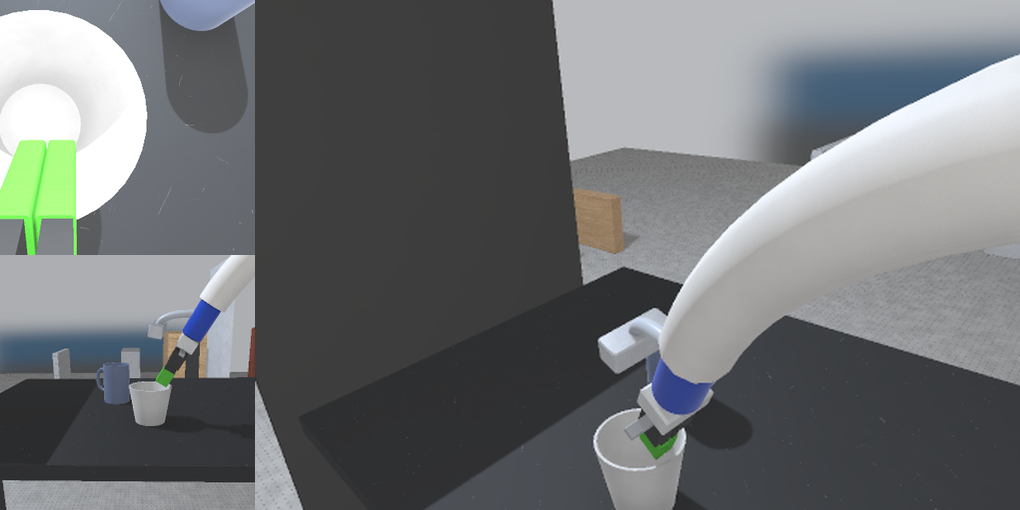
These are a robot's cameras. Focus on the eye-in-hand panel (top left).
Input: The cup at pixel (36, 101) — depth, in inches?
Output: 6.6 in
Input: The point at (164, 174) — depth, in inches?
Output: 8.0 in
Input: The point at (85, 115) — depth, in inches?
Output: 6.7 in
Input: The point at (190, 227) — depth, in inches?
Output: 8.2 in
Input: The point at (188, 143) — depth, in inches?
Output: 8.4 in
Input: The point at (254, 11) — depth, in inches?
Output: 9.7 in
